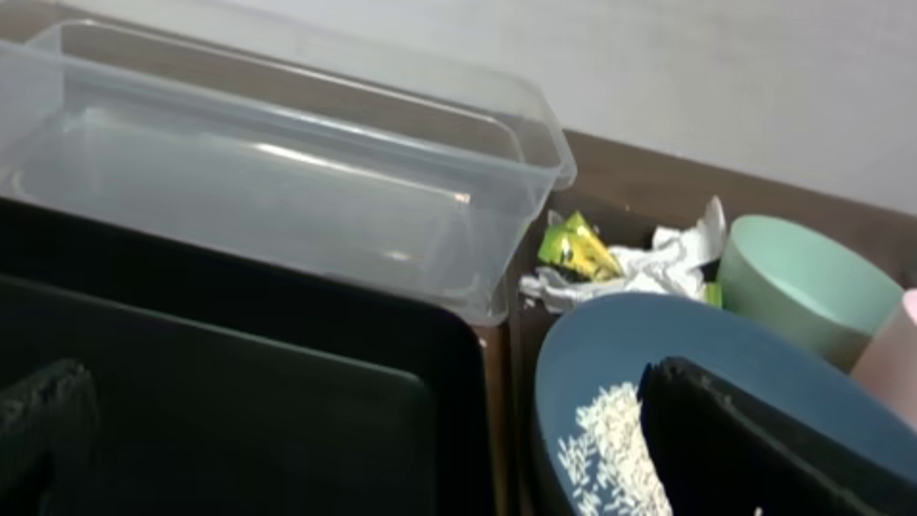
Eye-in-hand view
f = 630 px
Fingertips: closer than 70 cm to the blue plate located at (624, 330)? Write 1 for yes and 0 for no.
1
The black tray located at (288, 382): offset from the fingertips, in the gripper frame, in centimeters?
It's 3.6 cm to the left, 14.3 cm down and 14.7 cm forward in the gripper's frame.
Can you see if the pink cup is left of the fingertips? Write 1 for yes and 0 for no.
0
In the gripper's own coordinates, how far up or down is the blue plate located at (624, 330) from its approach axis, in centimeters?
In gripper coordinates, the vertical correction needed to align with the blue plate located at (624, 330) is 15.0 cm down.
